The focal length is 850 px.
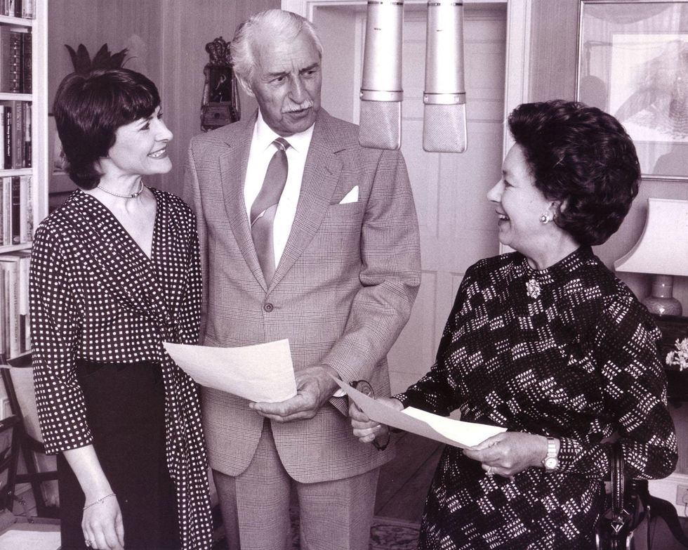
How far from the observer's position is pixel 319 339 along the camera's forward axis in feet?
6.58

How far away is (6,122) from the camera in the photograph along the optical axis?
10.2ft

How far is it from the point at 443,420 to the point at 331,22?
3.41 meters

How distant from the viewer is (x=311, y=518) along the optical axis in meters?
2.05

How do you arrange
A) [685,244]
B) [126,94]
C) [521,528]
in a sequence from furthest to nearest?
1. [685,244]
2. [126,94]
3. [521,528]

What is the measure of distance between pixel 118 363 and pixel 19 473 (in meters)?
1.93

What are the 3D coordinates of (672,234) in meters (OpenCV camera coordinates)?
(1.35, -0.17, 3.47)

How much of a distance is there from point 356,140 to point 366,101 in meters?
0.97

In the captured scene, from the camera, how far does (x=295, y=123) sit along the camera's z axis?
6.56ft

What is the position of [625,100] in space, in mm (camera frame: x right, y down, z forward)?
(1253, -779, 3783)

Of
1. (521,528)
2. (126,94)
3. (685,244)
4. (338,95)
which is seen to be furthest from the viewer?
(338,95)

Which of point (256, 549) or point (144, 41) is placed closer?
point (256, 549)

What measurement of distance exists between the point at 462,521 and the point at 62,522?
0.93 metres

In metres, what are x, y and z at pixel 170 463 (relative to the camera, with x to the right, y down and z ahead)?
(-0.40, 0.44, 1.97)

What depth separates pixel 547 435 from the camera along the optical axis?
1618 millimetres

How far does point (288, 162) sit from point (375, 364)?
0.53 meters

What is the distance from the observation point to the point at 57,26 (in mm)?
4051

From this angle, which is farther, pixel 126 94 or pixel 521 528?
pixel 126 94

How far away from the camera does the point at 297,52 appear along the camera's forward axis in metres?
1.95

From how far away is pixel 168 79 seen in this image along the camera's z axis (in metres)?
4.90

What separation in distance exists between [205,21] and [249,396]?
11.7 ft

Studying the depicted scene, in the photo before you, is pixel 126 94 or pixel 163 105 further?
pixel 163 105

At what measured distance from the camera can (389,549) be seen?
11.3 ft
